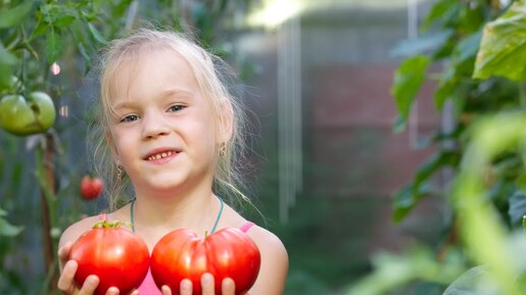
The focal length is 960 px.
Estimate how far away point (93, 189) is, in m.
2.143
